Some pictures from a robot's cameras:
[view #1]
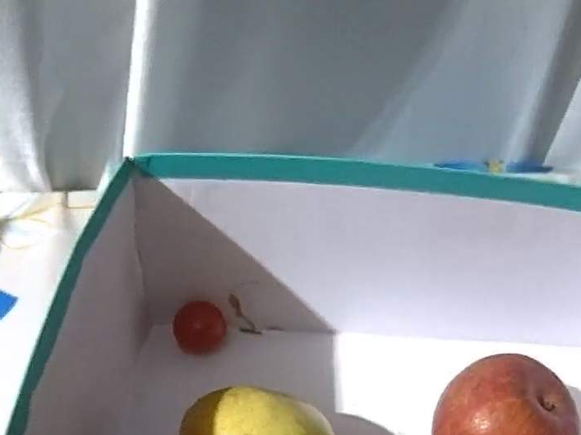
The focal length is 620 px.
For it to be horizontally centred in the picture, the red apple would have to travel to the left.
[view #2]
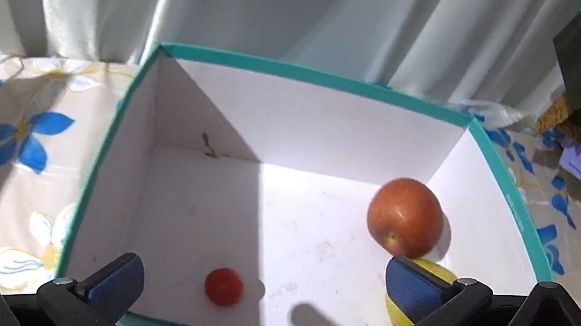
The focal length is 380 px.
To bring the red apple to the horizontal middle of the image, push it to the left.
